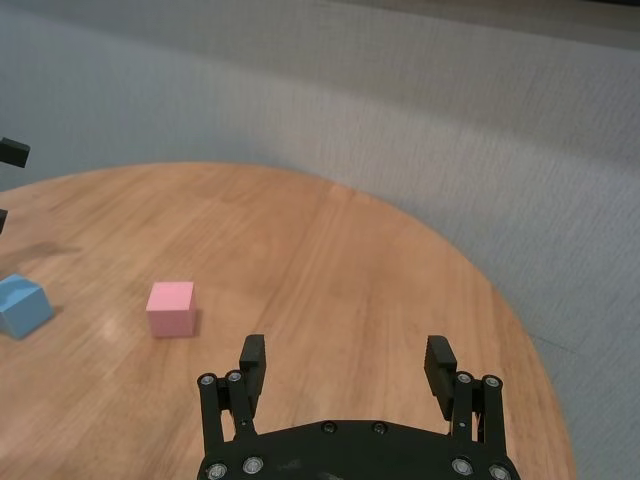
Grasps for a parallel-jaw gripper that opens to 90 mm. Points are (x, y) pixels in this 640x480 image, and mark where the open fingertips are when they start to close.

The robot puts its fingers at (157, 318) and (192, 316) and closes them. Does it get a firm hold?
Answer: No

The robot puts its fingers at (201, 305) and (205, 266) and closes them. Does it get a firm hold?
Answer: No

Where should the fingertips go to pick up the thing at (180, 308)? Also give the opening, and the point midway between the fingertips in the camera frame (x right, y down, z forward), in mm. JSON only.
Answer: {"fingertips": [[140, 318], [209, 317]], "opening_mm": 52, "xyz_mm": [-112, 59, 306]}

